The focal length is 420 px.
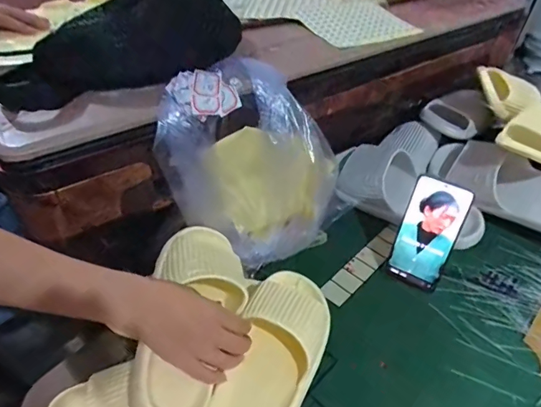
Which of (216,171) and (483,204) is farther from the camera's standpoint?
(483,204)

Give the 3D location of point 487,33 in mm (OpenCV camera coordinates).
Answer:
(416, -327, 812)

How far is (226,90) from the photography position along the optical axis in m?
0.515

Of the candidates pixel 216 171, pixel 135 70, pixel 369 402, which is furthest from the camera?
pixel 135 70

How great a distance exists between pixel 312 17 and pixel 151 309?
54.5 centimetres

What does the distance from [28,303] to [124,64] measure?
0.370 m

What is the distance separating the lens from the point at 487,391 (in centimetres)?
50.1

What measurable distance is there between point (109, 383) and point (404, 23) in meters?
0.691

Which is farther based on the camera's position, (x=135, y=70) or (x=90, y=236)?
(x=135, y=70)

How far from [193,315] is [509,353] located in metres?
0.403

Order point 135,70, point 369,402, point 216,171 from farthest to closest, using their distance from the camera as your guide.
point 135,70, point 216,171, point 369,402

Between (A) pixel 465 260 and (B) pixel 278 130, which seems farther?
(A) pixel 465 260

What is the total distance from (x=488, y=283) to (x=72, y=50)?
65.0cm

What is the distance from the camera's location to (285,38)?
2.097 feet

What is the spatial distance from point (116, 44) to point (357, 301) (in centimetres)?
48.9

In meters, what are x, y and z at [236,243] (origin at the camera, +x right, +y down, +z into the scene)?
(-0.047, 0.054, 0.581)

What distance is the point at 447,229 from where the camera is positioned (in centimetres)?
56.8

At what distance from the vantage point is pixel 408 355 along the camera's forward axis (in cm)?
52.8

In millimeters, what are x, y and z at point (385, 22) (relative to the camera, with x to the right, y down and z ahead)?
(196, -308, 719)

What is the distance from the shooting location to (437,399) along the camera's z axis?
0.492 meters

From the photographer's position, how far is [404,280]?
61.4cm

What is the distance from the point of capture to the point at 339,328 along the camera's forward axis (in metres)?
0.563

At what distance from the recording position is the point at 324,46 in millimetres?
633
